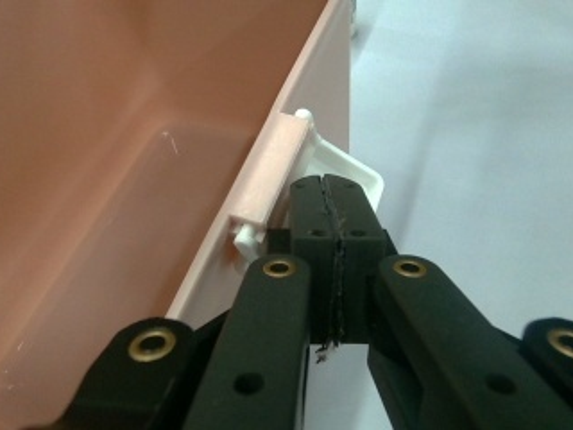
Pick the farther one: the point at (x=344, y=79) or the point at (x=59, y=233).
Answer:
the point at (x=59, y=233)
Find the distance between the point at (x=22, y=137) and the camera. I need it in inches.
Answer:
8.1 inches
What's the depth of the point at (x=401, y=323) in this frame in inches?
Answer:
2.5 inches
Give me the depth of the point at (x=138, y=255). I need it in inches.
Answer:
9.3 inches
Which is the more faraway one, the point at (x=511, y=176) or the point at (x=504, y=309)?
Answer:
the point at (x=511, y=176)
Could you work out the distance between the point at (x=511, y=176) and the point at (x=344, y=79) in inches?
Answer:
4.8 inches
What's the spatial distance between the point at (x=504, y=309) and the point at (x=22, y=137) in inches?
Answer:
10.3 inches
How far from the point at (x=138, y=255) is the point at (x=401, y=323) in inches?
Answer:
8.0 inches
